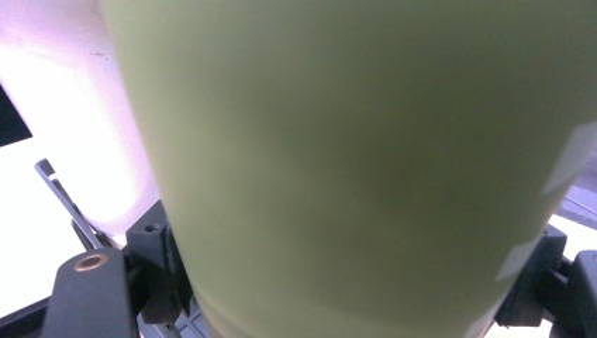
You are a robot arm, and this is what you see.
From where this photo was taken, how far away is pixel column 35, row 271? 9.0 in.
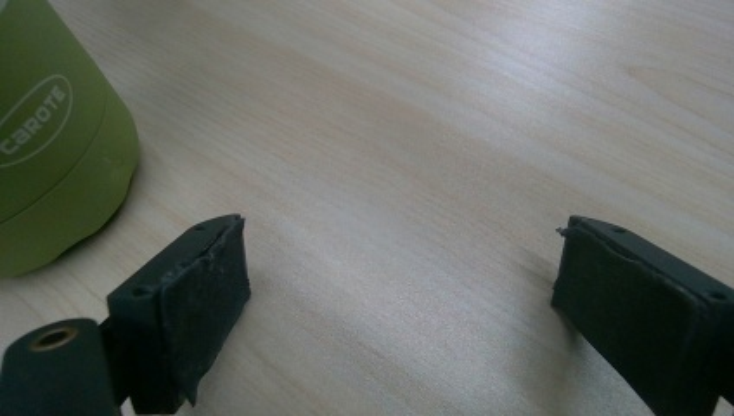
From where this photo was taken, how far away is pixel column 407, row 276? 4.1 in.
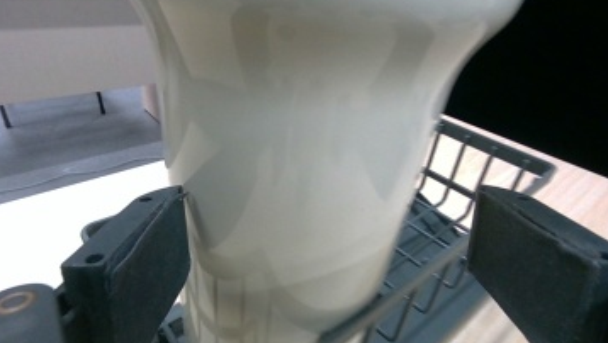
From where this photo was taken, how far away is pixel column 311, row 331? 4.3 in.
